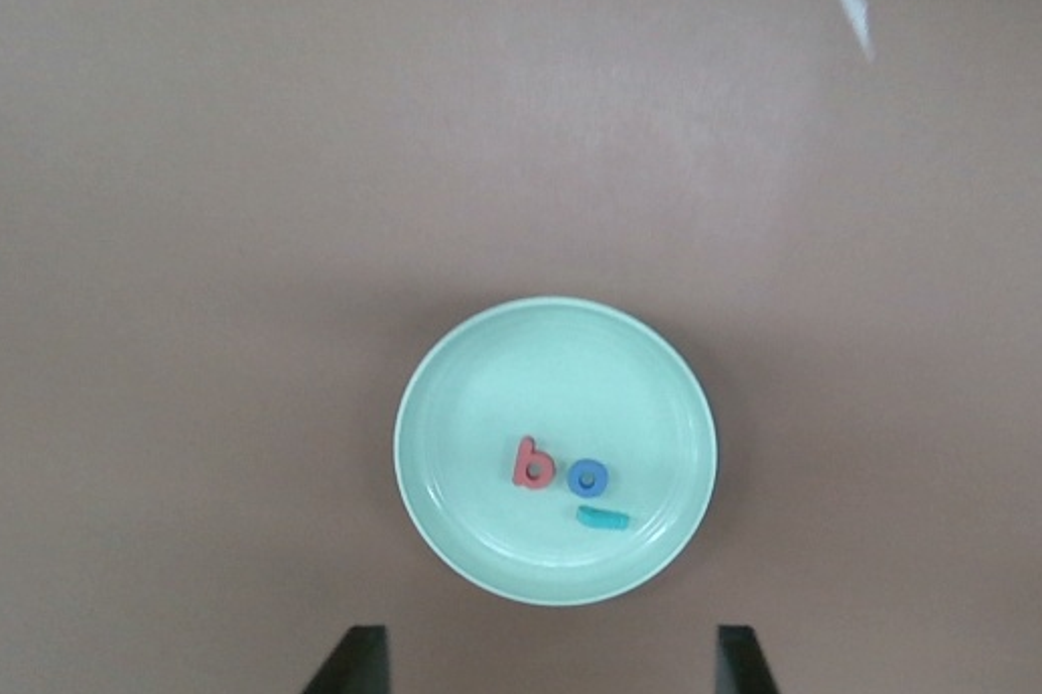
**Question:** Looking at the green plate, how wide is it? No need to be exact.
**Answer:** That'd be about 20 centimetres.

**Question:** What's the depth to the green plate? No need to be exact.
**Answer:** Estimated at 49 centimetres.

